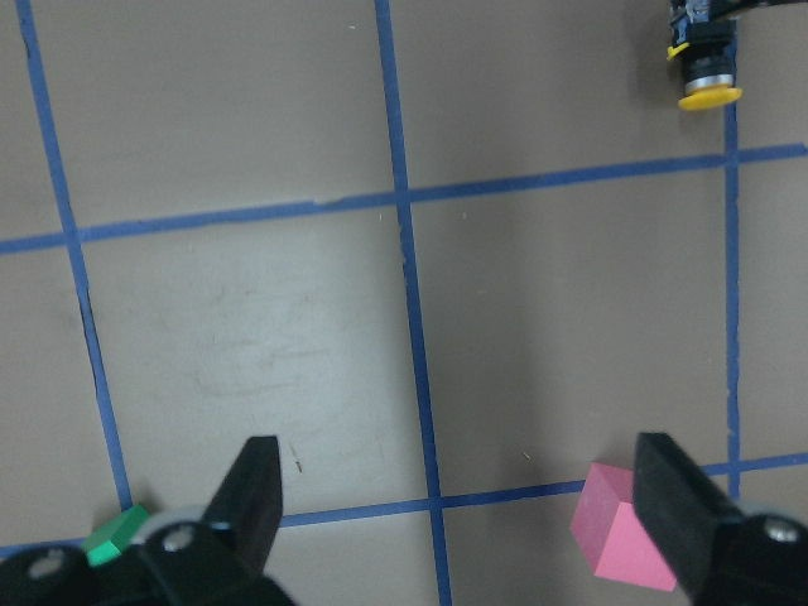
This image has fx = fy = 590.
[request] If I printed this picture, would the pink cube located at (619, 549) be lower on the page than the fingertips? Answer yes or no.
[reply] yes
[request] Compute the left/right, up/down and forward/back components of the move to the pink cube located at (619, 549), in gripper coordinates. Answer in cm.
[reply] 12.6 centimeters right, 18.3 centimeters down, 22.0 centimeters forward
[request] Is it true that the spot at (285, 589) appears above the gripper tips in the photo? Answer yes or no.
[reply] no
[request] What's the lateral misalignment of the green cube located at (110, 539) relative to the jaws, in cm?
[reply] 23.0 centimeters left
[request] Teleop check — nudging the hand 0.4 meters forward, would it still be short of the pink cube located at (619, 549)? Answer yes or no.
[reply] no
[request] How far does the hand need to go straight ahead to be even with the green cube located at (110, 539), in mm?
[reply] ~218 millimeters
